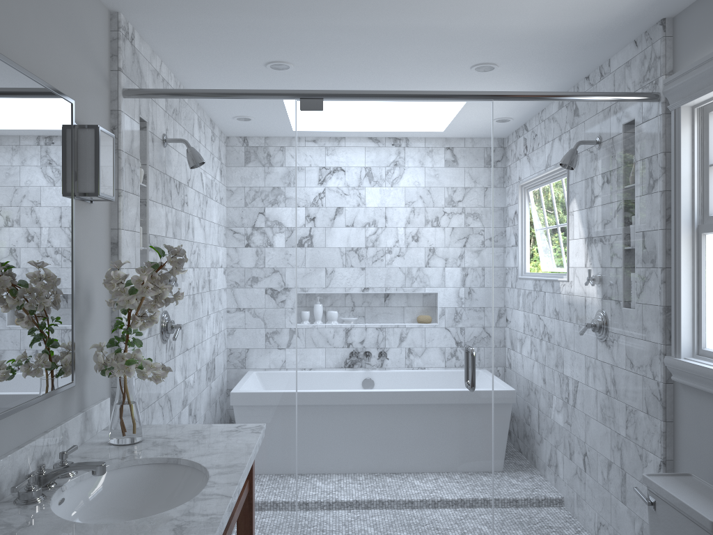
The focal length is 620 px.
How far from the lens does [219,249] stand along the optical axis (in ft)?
22.8

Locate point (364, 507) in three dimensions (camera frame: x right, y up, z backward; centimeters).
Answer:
(6, -192, -495)

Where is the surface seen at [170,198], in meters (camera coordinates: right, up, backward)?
(-1.86, 0.69, -6.18)

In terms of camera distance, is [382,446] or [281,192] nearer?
[382,446]

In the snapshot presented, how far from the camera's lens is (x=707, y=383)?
7.55ft

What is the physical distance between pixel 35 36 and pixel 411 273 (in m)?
5.30

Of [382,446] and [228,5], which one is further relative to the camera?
[382,446]

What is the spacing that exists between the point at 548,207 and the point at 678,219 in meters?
4.42

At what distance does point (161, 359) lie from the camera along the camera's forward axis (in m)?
5.27

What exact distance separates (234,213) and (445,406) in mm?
3448

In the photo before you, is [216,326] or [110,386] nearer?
[110,386]

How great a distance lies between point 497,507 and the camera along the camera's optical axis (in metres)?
5.11

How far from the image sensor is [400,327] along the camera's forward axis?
661cm

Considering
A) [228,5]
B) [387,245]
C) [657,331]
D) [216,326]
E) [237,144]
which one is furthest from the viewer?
[237,144]

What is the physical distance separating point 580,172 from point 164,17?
4935 millimetres

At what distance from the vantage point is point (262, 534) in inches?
188

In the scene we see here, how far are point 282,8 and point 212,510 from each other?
191 cm

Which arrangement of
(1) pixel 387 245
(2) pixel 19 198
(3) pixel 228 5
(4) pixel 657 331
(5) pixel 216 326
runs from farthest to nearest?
(1) pixel 387 245 → (5) pixel 216 326 → (4) pixel 657 331 → (3) pixel 228 5 → (2) pixel 19 198

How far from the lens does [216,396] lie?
6185 millimetres

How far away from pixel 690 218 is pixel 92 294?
2369mm

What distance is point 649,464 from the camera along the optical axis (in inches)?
187

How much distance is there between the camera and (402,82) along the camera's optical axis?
350 centimetres

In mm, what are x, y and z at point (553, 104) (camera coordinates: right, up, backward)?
(2266, 1881, -7113)
